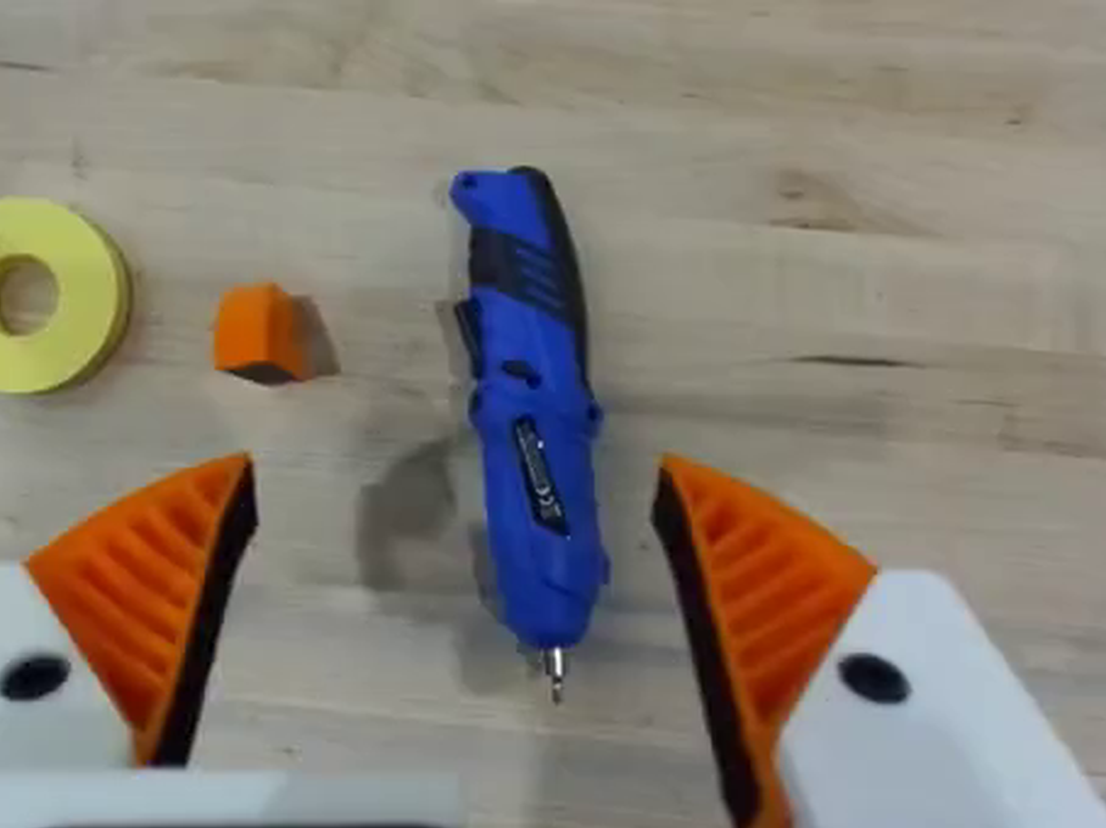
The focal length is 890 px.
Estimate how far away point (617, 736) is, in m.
0.406
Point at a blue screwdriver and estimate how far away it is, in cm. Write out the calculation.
Pixel: (522, 388)
Endpoints: (503, 171), (565, 652)
Span in pixels = sqrt((565 - 503)^2 + (652 - 171)^2) = 485 px
True span ≈ 20.5 cm
Distance = focal length * true span / span in pixels = 890 * 20.5 / 485 = 37.6 cm
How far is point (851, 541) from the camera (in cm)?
40.6
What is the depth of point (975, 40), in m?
0.410
